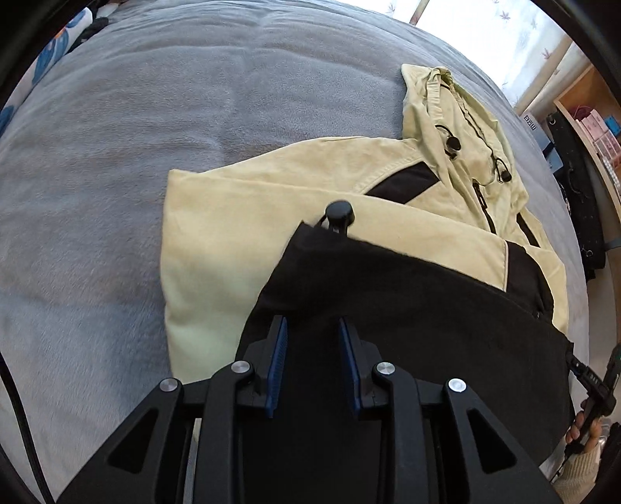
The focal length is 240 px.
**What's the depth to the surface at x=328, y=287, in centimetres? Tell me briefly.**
The depth of the surface at x=328, y=287 is 12.8 cm.

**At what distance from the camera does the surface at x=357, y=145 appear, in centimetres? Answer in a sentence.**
Measured from the camera, the surface at x=357, y=145 is 18.2 cm away.

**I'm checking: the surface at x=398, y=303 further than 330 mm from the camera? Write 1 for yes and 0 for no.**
0

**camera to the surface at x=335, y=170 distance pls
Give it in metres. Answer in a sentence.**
The range from the camera to the surface at x=335, y=170 is 0.171 m.

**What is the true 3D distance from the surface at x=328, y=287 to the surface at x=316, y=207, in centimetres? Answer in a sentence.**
From the surface at x=328, y=287 to the surface at x=316, y=207 it is 5.7 cm.

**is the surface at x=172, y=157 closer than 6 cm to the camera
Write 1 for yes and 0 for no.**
0

